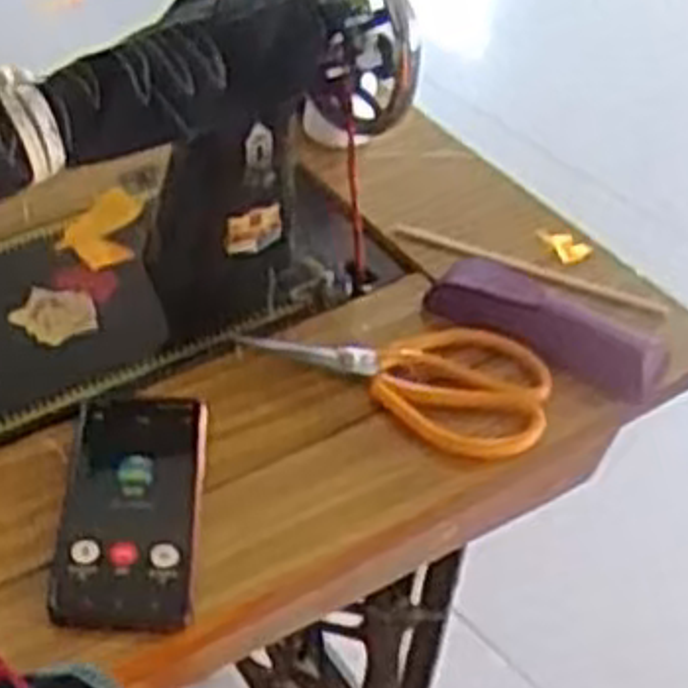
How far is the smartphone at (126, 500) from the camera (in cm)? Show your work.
Opposite edges: (137, 395), (116, 630)
True size parallel to the image plane ≈ 13.2 cm
Size in pixels = √((137 - 116)² + (630 - 395)²) = 236 px
Focal length ≈ 1320 px
Depth = focal length × true size / size in pixels = 1320 × 13.2 / 236 = 73.8 cm
